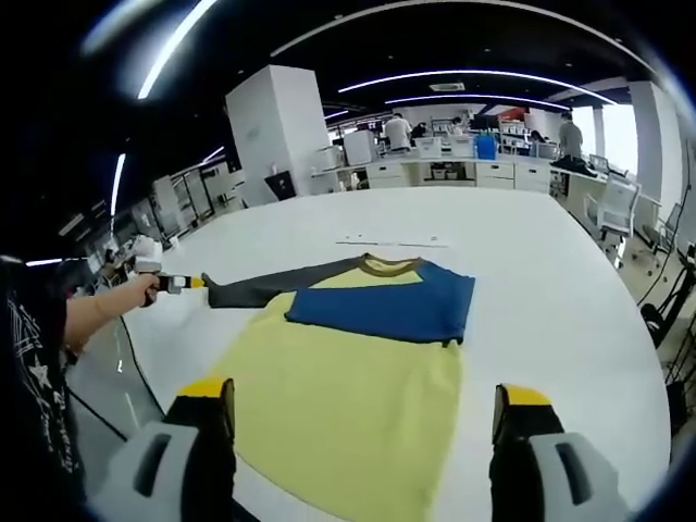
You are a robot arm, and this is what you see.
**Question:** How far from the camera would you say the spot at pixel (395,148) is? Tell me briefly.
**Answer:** It's roughly 3.80 m from the lens.

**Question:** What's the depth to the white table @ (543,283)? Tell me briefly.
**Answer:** 0.32 m or so.

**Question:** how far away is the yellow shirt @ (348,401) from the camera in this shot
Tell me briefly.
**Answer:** Approximately 0.24 m.

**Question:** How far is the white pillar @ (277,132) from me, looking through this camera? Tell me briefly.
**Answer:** 2.23 m, roughly.

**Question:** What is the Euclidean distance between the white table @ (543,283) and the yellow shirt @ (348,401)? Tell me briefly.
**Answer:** Roughly 0.38 m.

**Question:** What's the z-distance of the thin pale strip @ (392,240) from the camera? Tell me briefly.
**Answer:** 0.56 m, roughly.

